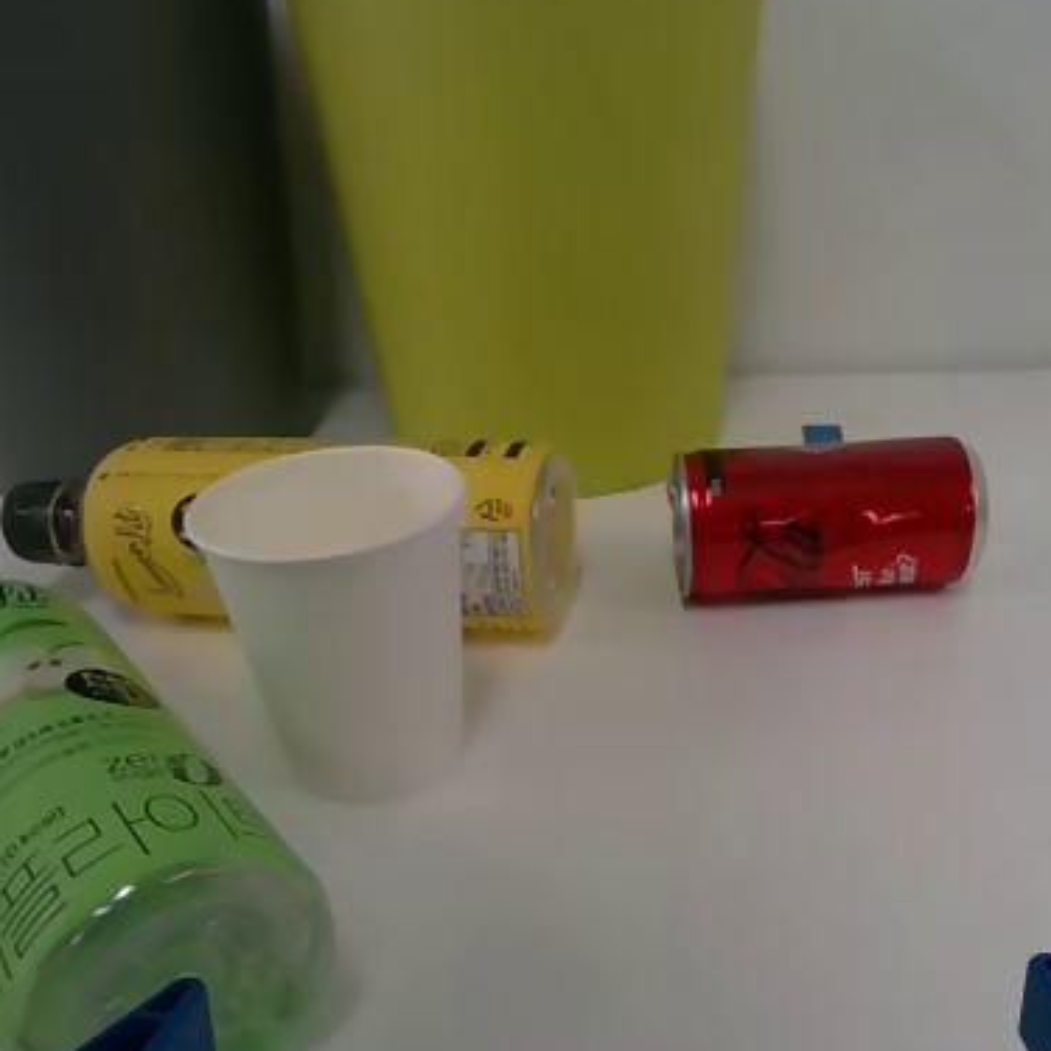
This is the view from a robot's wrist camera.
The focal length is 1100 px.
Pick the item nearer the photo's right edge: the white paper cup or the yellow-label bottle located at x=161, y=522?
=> the white paper cup
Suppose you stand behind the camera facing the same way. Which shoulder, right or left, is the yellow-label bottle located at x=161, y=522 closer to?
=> left
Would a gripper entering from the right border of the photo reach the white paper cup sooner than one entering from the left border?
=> no
